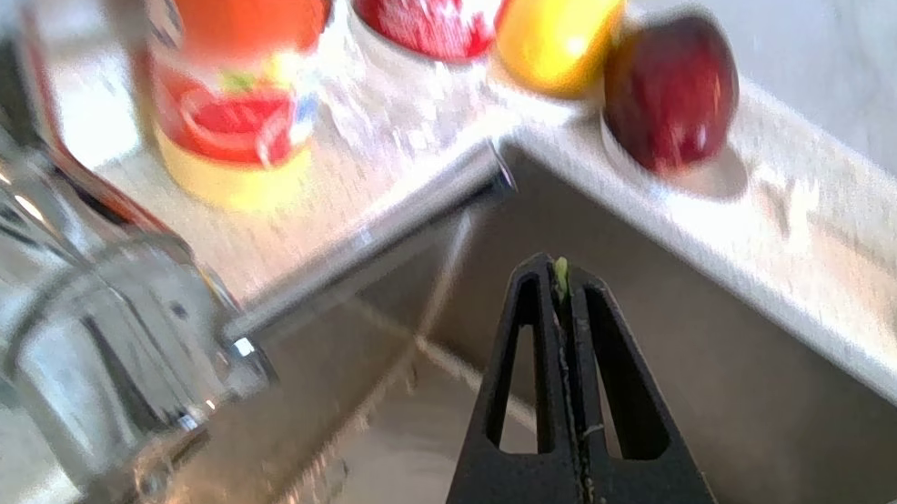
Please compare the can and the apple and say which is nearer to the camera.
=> The can
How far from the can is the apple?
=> Approximately 9.5 inches
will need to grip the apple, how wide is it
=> Approximately 3.2 inches
